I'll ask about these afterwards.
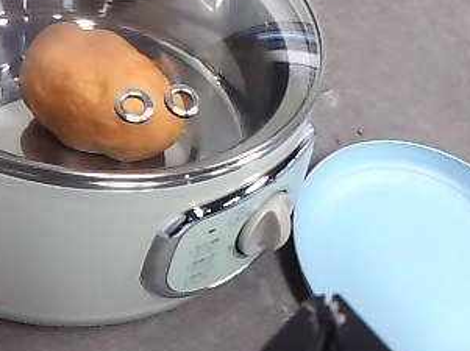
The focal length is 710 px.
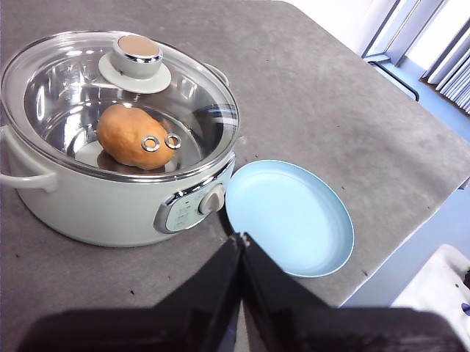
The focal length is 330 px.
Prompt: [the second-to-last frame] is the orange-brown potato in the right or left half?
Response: left

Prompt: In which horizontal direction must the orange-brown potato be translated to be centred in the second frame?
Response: right

